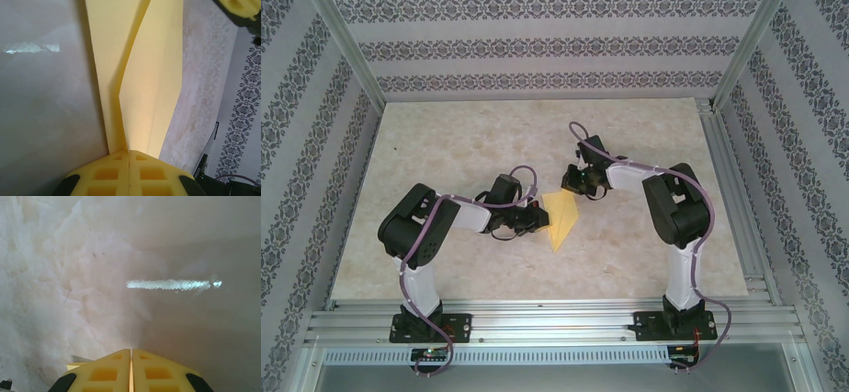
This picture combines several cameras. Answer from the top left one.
How far do I shift left or right to line up with the folded yellow paper at [138, 81] (cm)?

The left-right offset of the folded yellow paper at [138, 81] with respect to the end effector is 0.5 cm to the right.

How far should the fingers shift up or down, in the wrist frame, to be in line with the folded yellow paper at [138, 81] (cm)?

The gripper-frame vertical offset from the gripper line to the folded yellow paper at [138, 81] comes out to 4.1 cm up.

How far forward until the jaws are level with the folded yellow paper at [138, 81] (cm)?

To be level with the folded yellow paper at [138, 81], the gripper must still advance 1.8 cm.

